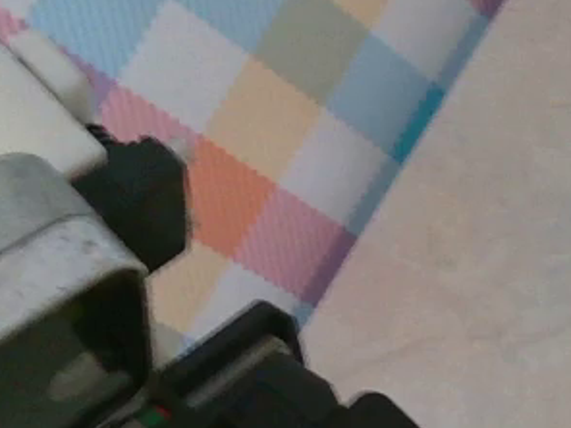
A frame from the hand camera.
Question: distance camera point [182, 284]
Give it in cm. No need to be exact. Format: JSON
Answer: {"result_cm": 75}

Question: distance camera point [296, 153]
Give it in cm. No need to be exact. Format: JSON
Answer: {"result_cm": 76}

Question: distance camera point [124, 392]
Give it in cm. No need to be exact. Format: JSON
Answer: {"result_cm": 12}

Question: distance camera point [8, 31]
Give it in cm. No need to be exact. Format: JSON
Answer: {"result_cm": 67}

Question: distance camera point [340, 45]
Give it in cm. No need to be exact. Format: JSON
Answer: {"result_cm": 76}

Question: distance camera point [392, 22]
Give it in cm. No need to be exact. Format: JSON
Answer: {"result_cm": 77}

